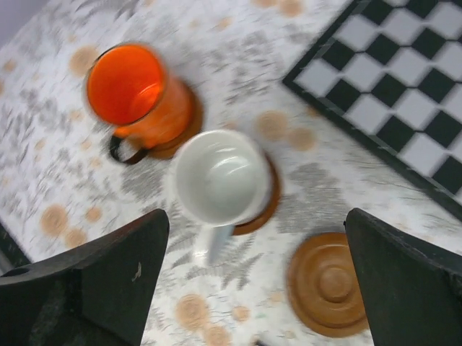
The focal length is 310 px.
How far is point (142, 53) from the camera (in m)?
0.323
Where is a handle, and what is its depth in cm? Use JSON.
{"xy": [211, 238], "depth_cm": 28.4}
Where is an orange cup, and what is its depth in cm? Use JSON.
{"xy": [137, 96], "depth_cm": 39.2}
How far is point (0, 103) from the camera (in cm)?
43.8
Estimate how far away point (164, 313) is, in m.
0.363
